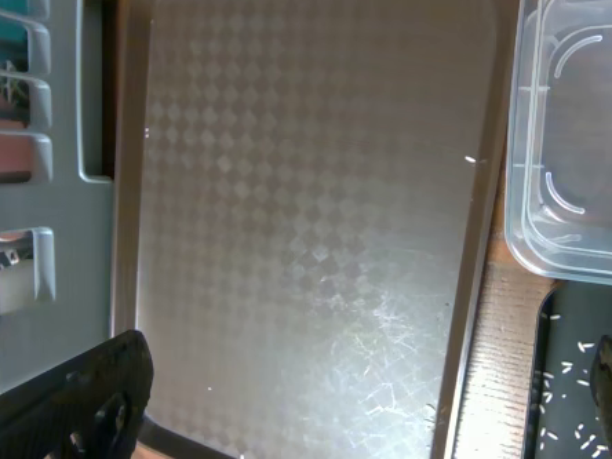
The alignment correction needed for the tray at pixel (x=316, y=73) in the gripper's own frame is 3.6 cm left and 2.8 cm up.
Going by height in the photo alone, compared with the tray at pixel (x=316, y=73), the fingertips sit lower.
